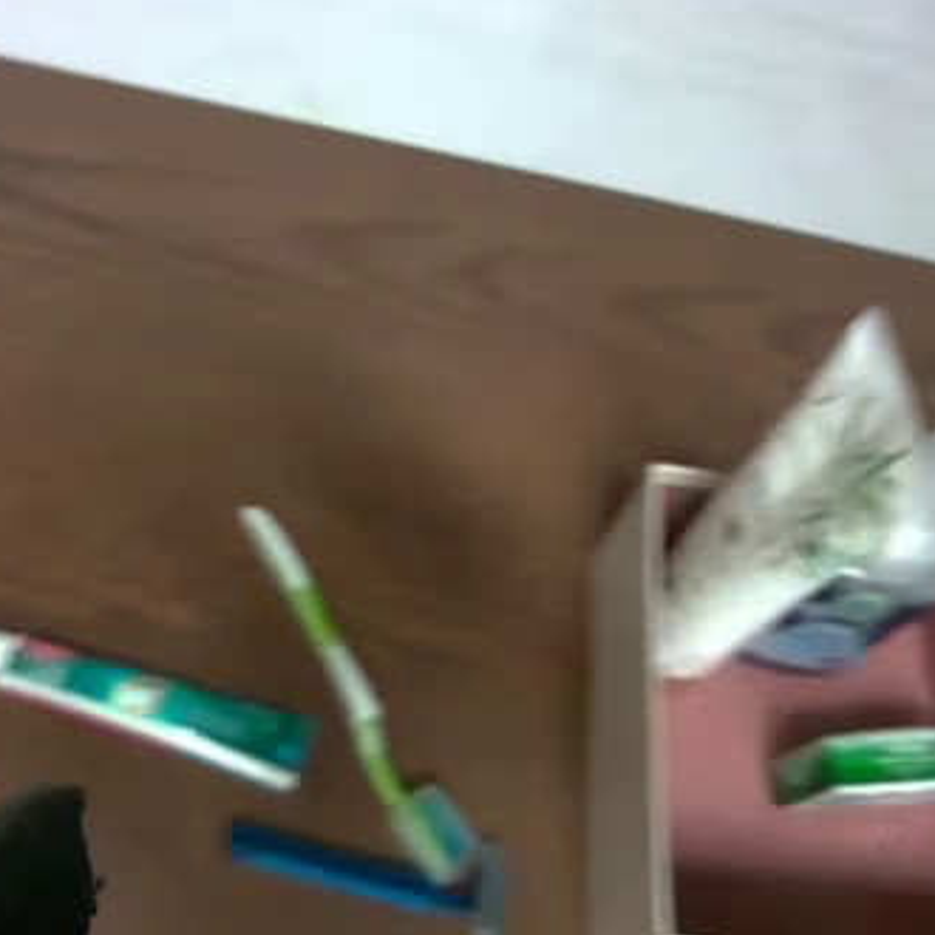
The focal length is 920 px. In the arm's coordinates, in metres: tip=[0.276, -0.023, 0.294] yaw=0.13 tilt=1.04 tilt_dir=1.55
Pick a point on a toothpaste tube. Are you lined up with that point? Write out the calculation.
Toothpaste tube: pixel (250, 738)
Where the gripper would land if lowered straight down: below the image
Gap right in the image ≈ -0.034 m
Gap up in the image ≈ 0.098 m
Image right, in the arm's axes = (cos(yaw), sin(yaw)) = (cos(0.13), sin(0.13)) = (0.992, 0.130)
Image up, in the arm's axes = (-sin(yaw), cos(yaw)) = (-0.130, 0.992)
Move = gap right · image right + gap up · image up = -0.034 · (0.992, 0.130) + 0.098 · (-0.130, 0.992) = (-0.046, 0.093) m
Target = tip + move = (0.276, -0.023) + (-0.046, 0.093) = (0.230, 0.070) m
Length of the move = √((-0.046)² + 0.093²) = 0.104 m
Lined up (within 0.02 m)? 0.104 ≥ 0.02, so no
